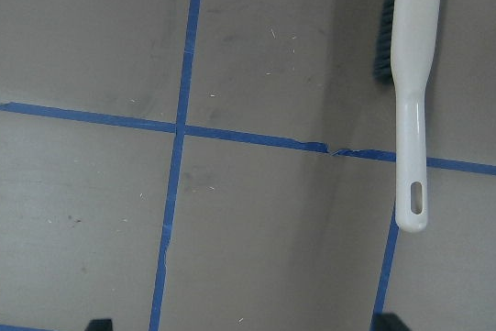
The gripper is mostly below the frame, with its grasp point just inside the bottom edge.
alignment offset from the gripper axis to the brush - 6.4 inches right; 6.1 inches up
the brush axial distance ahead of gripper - 9.2 inches
